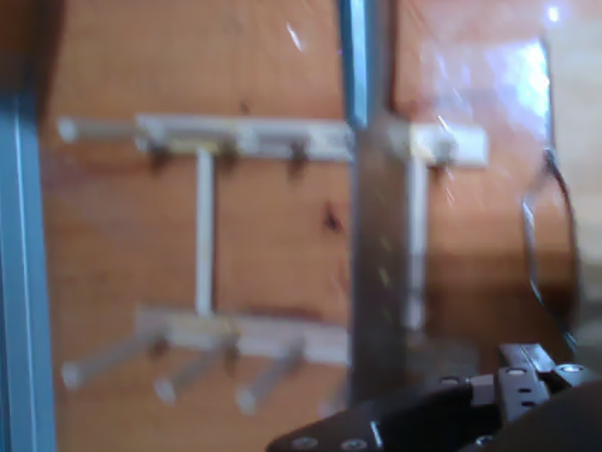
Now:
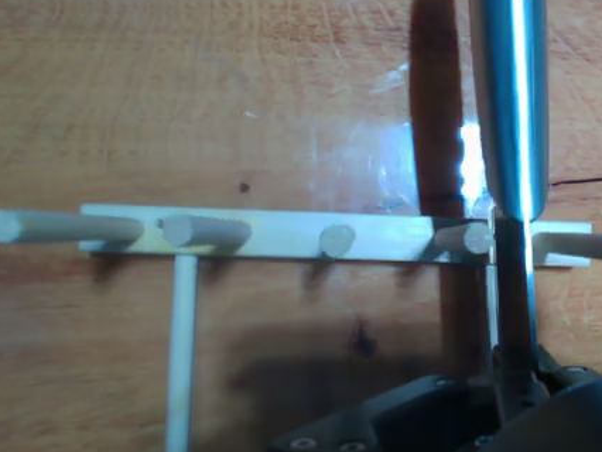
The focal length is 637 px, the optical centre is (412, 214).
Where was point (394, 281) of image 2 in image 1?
[350, 172]
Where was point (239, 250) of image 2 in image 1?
[240, 152]
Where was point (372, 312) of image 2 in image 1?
[337, 197]
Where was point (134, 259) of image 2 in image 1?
[173, 156]
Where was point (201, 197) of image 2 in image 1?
[214, 113]
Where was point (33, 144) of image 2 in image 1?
[104, 80]
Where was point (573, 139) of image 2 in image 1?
[484, 60]
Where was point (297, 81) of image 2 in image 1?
[276, 25]
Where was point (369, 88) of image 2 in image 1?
[328, 27]
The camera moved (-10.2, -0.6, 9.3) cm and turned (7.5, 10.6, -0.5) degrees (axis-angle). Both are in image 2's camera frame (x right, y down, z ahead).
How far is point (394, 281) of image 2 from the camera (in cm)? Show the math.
Same point in image 1: (350, 172)
Lens distortion: small
With the camera's turn undone = (350, 172) rotated by (-7.5, -10.6, 0.5) degrees = (227, 255)
Shift in x = 227 - 394 = -167 px
Pixels from centre = 227 - 412 = -185 px
Depth = (focal length * move right - pixels from centre * move ahead) / shift = (637 * (-10.2) - (-185) * 9.3) / (-167) = (-6497.4 - (-1720.5)) / (-167) = -4776.9 / (-167) = 28.6 cm
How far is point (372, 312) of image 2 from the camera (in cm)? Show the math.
Same point in image 1: (337, 197)
Lens distortion: small
With the camera's turn undone = (337, 197) rotated by (-7.5, -10.6, 0.5) degrees = (212, 281)
Shift in x = 212 - 372 = -160 px
Pixels from centre = 212 - 412 = -200 px
Depth = (focal length * move right - pixels from centre * move ahead) / shift = (637 * (-10.2) - (-200) * 9.3) / (-160) = (-6497.4 - (-1860)) / (-160) = -4637.4 / (-160) = 29.0 cm
